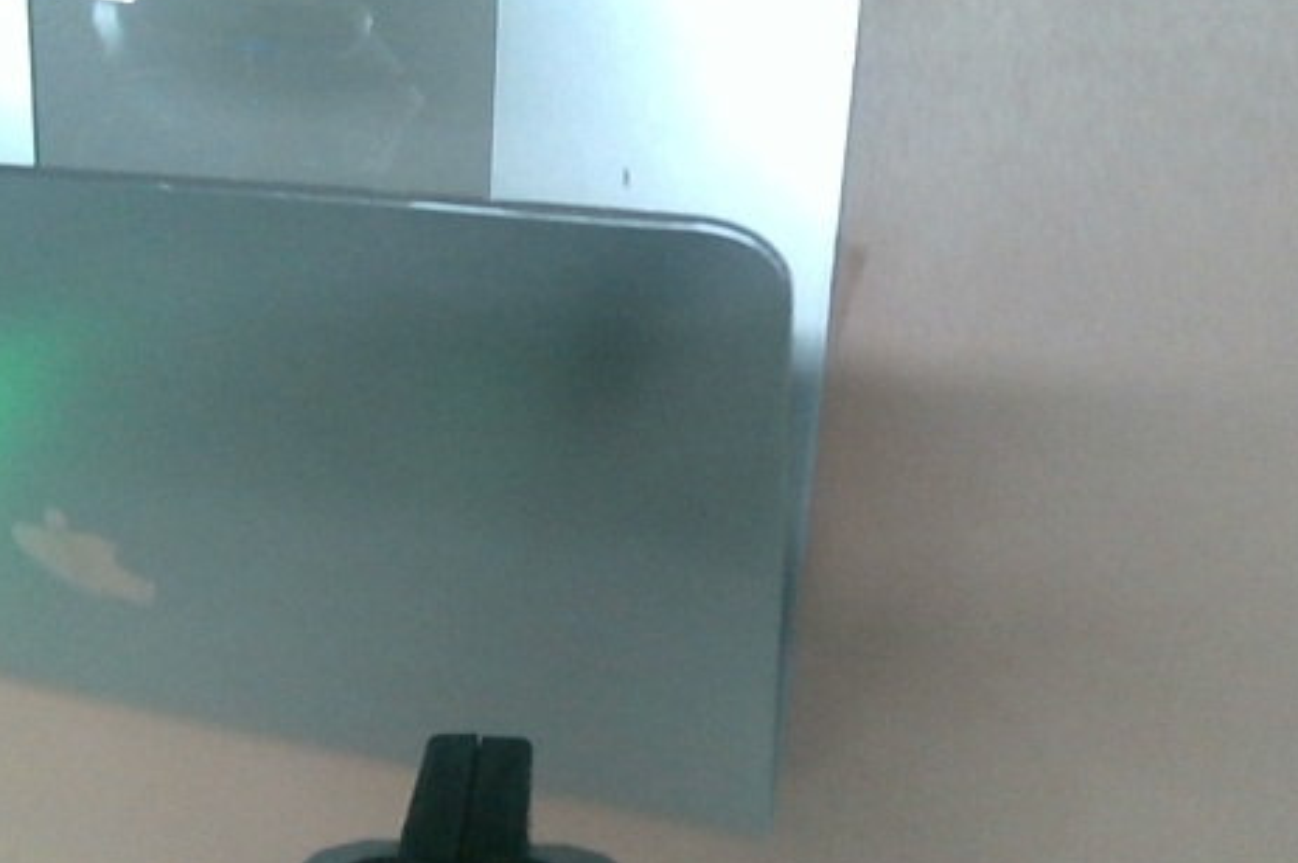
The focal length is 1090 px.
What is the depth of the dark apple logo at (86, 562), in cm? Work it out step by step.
True size: about 4.4 cm
Endpoints: (19, 521), (151, 602)
Size in the image = sqrt((151 - 19)^2 + (602 - 521)^2) = 155 px
Distance = focal length * true size / size in the image = 1090 * 4.4 / 155 = 30.9 cm
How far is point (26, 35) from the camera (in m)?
0.29
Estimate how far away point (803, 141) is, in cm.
24.0
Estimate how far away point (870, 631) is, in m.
0.27
